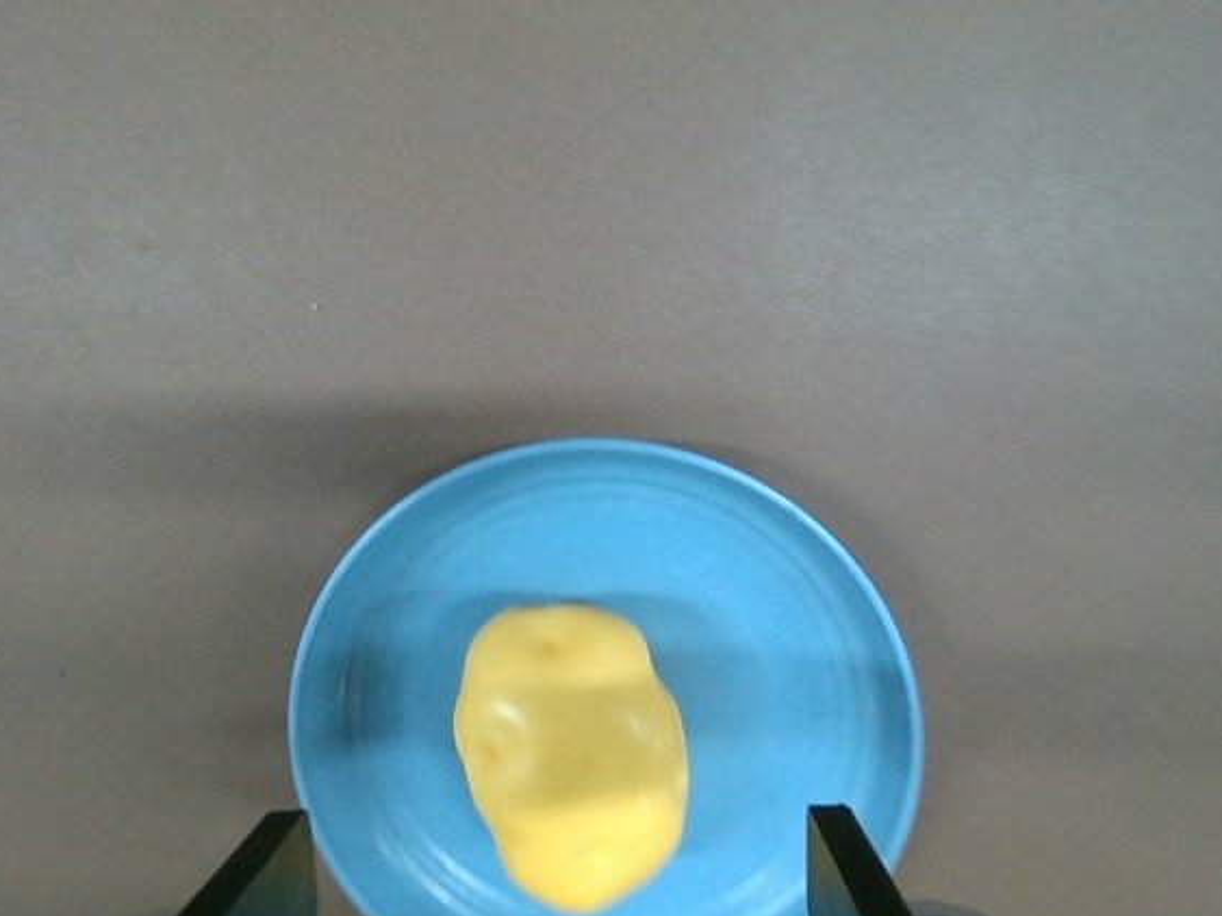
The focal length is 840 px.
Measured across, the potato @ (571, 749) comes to 6.1 centimetres.
